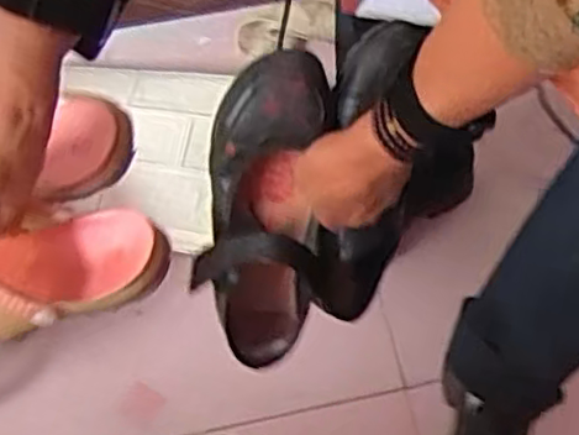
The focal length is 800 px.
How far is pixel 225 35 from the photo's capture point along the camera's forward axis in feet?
3.76

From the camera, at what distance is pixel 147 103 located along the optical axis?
1.05 metres

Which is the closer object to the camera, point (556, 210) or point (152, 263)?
point (152, 263)

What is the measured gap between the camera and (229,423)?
0.94m

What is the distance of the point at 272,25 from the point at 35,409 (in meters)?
0.61

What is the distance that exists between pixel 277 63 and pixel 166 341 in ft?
1.58

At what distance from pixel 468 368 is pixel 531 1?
51.8cm

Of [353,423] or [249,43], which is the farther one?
[249,43]

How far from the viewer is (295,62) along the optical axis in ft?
1.86

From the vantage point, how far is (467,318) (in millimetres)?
807

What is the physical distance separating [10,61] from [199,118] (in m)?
0.55

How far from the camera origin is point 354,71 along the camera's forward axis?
0.58 meters

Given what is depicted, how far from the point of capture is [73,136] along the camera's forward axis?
0.63 meters

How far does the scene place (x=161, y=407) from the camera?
0.92 m

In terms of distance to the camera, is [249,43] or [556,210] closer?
[556,210]

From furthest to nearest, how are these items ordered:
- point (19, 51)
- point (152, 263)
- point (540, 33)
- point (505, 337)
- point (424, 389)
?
point (424, 389) → point (505, 337) → point (152, 263) → point (19, 51) → point (540, 33)

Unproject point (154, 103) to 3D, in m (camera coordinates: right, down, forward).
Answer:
(-0.174, -0.148, 1.047)

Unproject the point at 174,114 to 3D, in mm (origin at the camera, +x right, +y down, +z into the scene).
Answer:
(-148, -133, 1040)

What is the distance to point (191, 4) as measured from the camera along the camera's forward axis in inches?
44.54

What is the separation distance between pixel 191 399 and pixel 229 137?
44.7cm

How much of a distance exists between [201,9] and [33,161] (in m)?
0.66

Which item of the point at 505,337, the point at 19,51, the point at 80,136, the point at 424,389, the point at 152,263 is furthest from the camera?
the point at 424,389

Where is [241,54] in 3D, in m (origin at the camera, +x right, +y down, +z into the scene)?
(-0.069, -0.233, 1.155)
